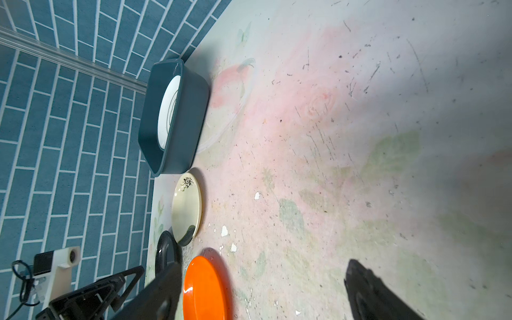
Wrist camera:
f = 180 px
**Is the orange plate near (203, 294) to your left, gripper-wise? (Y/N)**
Y

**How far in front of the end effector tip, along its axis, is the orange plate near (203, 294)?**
0.140 meters

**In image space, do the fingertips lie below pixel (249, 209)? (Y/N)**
Y

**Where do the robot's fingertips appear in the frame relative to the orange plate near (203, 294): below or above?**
above

